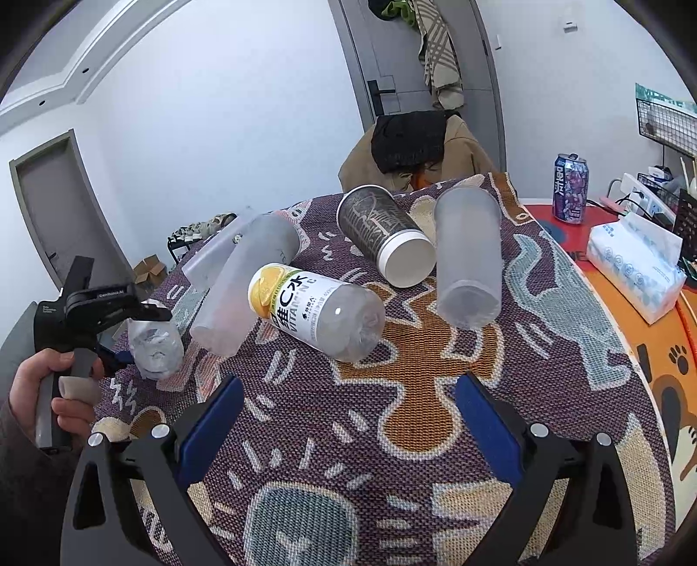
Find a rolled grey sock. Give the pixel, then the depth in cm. not in this picture
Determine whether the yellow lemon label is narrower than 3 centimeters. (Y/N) N
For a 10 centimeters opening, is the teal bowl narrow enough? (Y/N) no teal bowl in view
